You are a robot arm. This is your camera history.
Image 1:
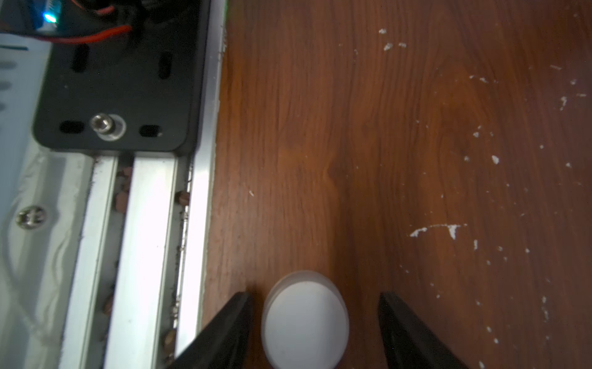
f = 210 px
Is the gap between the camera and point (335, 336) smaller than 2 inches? no
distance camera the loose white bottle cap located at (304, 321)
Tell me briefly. 3.7 inches from the camera.
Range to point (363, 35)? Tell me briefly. Roughly 5.6 inches.
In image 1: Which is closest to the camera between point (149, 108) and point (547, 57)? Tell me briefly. Point (149, 108).
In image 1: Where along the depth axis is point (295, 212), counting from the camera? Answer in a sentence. The camera is 4.5 inches from point (295, 212).
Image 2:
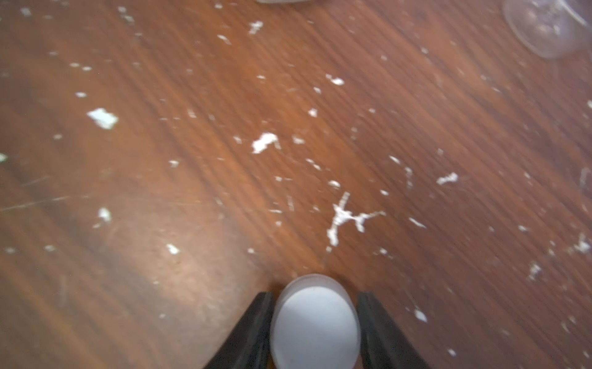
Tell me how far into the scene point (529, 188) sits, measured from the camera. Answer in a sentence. The camera is 5.1 inches from point (529, 188).
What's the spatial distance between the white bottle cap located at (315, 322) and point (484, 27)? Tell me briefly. 8.6 inches
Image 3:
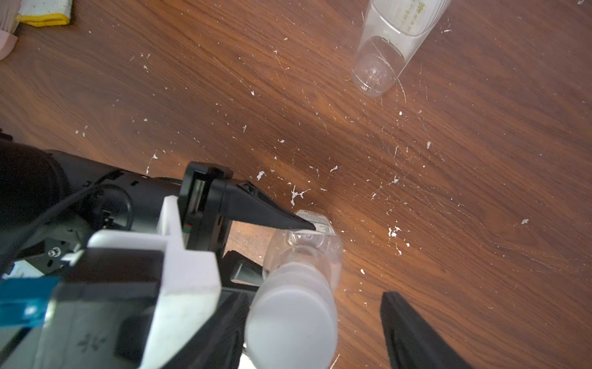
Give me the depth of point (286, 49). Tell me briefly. About 12.5 inches.
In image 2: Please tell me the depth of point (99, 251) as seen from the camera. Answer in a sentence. Point (99, 251) sits about 3.9 inches away.
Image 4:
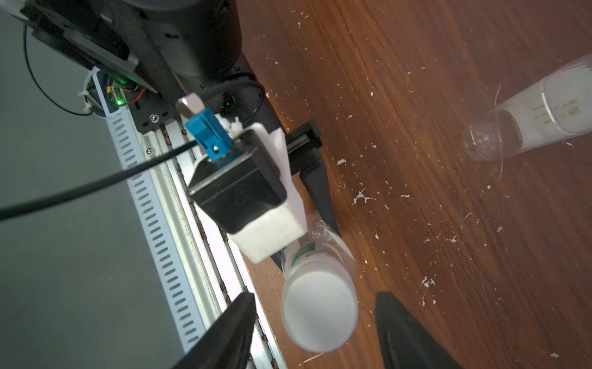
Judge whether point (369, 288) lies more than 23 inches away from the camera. no
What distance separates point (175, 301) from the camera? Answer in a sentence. The camera is 12.0 inches from point (175, 301).
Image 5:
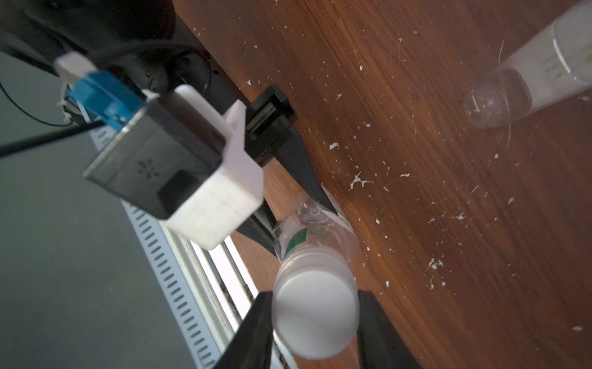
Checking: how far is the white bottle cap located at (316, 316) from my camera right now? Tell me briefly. Roughly 3.3 inches from the viewpoint.
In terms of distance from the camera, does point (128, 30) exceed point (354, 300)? yes
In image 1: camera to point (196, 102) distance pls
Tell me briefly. Around 4.5 inches.
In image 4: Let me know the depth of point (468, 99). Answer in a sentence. The camera is 13.0 inches from point (468, 99).
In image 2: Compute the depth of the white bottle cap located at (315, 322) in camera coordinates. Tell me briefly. About 3.2 inches from the camera.
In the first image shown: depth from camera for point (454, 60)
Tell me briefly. 5.8 inches from the camera.
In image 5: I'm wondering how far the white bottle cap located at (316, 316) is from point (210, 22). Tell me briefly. Around 16.3 inches, point to point.
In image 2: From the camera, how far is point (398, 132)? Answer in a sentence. It's 5.0 inches away.
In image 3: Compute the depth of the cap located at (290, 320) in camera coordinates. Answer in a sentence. It's roughly 3.3 inches from the lens.
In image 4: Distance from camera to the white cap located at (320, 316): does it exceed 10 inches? no
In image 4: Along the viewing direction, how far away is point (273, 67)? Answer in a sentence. The camera is 13.7 inches from point (273, 67).
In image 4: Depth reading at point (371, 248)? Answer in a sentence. Its depth is about 12.2 inches.
